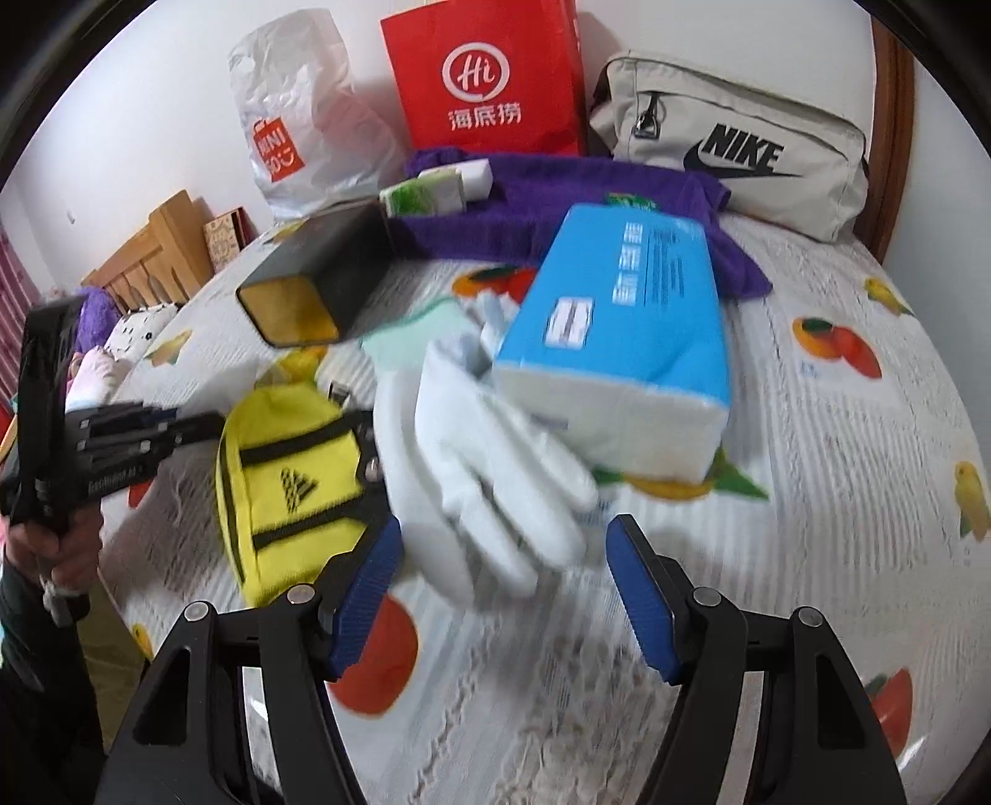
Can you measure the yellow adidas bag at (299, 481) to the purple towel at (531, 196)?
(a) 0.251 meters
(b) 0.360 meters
(b) 0.360 meters
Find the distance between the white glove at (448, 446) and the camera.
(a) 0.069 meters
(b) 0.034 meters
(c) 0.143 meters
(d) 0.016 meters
(c) 0.143 meters
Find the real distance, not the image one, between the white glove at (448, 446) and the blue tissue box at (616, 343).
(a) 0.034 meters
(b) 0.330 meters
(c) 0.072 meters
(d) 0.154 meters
(c) 0.072 meters
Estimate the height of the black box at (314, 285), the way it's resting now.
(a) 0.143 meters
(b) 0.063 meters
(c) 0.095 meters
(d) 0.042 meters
(b) 0.063 meters
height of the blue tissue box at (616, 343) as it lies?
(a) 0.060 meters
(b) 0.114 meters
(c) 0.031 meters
(a) 0.060 meters
